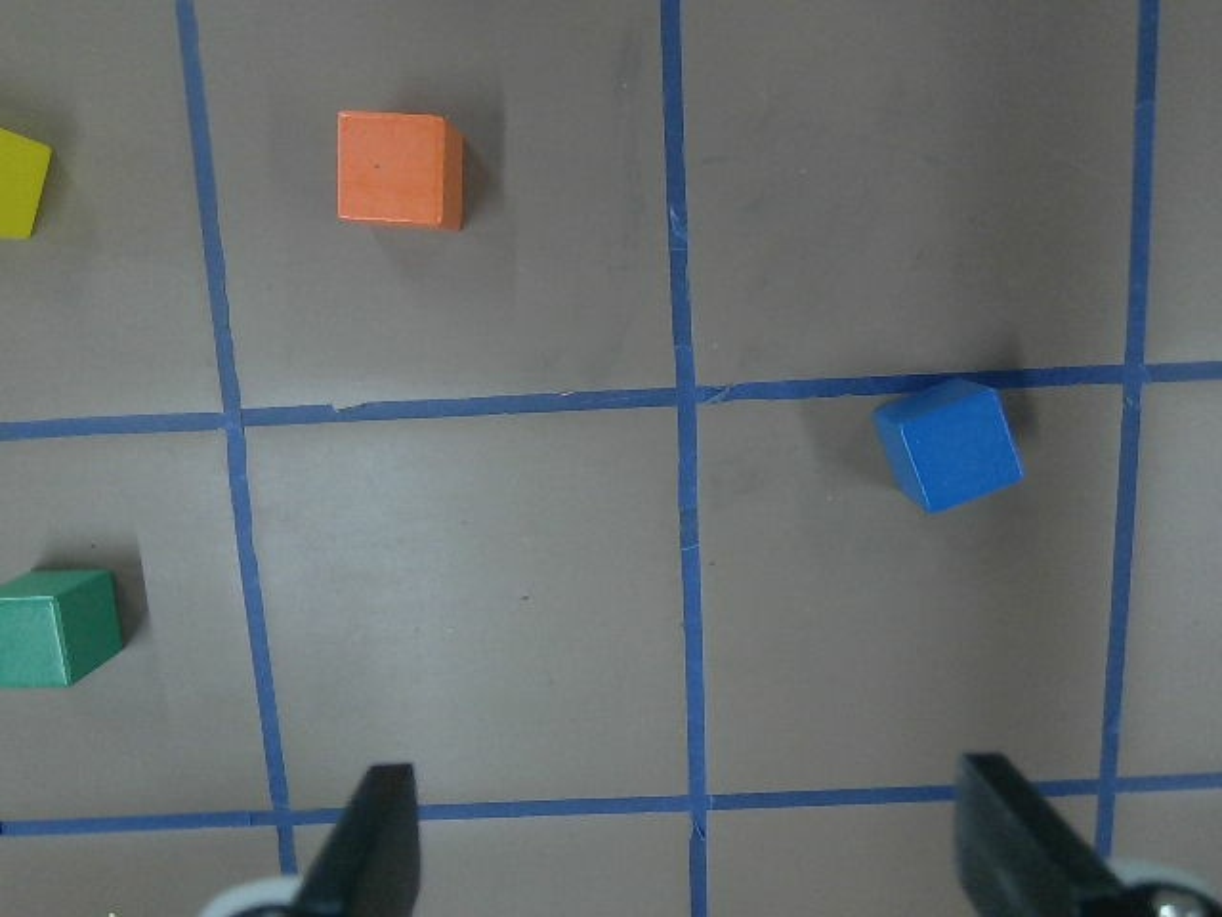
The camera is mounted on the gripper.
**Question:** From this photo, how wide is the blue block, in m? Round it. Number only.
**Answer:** 0.06

